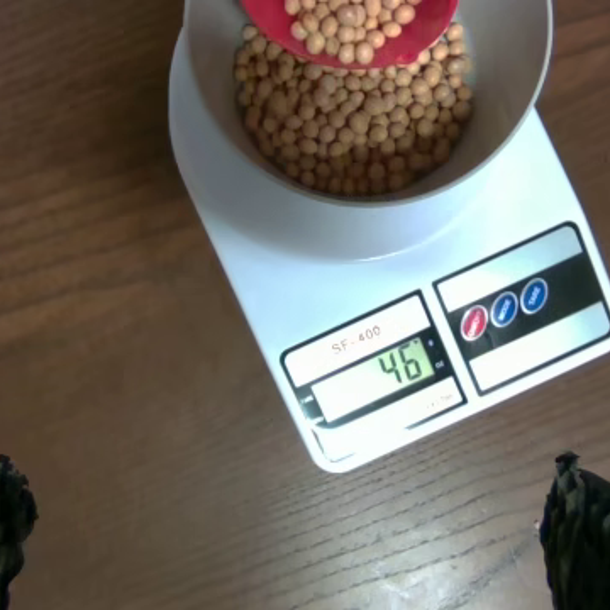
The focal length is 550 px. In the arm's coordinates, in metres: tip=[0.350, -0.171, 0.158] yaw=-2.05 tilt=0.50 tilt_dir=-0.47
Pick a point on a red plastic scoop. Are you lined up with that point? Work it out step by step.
Red plastic scoop: pixel (405, 41)
Spot straight below the gripper: (291, 399)
Error right in the picture ≈ 0.034 m
Error up in the picture ≈ 0.118 m
Picture right, in the arm's axes = (cos(yaw), sin(yaw)) = (cos(-2.05), sin(-2.05)) = (-0.461, -0.887)
Picture up, in the arm's axes = (-sin(yaw), cos(yaw)) = (0.887, -0.461)
Move = error right * picture right + error up * picture up = 0.034 * (-0.461, -0.887) + 0.118 * (0.887, -0.461) = (0.089, -0.085) m
Target = tip + move = (0.350, -0.171) + (0.089, -0.085) = (0.439, -0.256) m
Length of the move = sqrt(0.089^2 + (-0.085)^2) = 0.123 m
Lined up (within 0.02 m)? 0.123 >= 0.02, so no
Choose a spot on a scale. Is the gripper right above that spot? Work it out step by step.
Scale: pixel (419, 319)
Spot straight below the gripper: (291, 399)
Error right in the picture ≈ 0.055 m
Error up in the picture ≈ 0.034 m
Picture right, in the arm's axes = (cos(yaw), sin(yaw)) = (cos(-2.05), sin(-2.05)) = (-0.461, -0.887)
Picture up, in the arm's axes = (-sin(yaw), cos(yaw)) = (0.887, -0.461)
Move = error right * picture right + error up * picture up = 0.055 * (-0.461, -0.887) + 0.034 * (0.887, -0.461) = (0.005, -0.064) m
Target = tip + move = (0.350, -0.171) + (0.005, -0.064) = (0.355, -0.235) m
Length of the move = sqrt(0.005^2 + (-0.064)^2) = 0.064 m
Lined up (within 0.02 m)? 0.064 >= 0.02, so no
